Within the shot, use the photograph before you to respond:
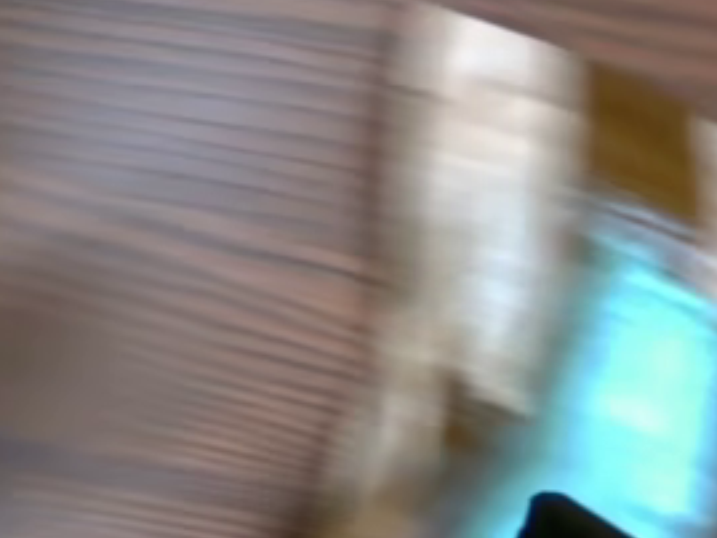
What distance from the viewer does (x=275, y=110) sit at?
0.250 metres

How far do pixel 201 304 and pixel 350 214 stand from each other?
5.3 centimetres

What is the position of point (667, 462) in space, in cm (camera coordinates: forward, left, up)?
(27.3, -8.6, -5.5)

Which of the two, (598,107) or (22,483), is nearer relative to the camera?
(22,483)

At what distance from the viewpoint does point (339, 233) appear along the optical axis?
0.264m

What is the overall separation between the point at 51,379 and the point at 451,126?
14.1 cm

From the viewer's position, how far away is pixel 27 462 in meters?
0.232

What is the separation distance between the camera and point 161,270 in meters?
0.241

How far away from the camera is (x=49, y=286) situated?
0.748 feet

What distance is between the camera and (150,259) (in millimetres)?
240

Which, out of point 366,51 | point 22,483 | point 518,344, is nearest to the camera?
point 22,483

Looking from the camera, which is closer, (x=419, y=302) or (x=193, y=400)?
(x=193, y=400)

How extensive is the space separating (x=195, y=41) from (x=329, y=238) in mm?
70

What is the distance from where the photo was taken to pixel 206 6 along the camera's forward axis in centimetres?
23.7

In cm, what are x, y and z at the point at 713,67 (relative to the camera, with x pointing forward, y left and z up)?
(31.4, -11.6, 6.8)

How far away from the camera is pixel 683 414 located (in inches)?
10.67

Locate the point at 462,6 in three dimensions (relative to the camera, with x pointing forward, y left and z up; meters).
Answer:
(0.271, -0.031, 0.080)

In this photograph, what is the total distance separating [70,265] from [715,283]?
0.675 ft

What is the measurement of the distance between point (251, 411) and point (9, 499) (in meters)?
0.074

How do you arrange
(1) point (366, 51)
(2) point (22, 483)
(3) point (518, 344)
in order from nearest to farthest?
(2) point (22, 483), (1) point (366, 51), (3) point (518, 344)

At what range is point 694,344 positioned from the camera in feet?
0.879

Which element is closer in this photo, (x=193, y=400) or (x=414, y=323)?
(x=193, y=400)

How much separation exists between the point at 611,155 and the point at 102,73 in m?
0.157
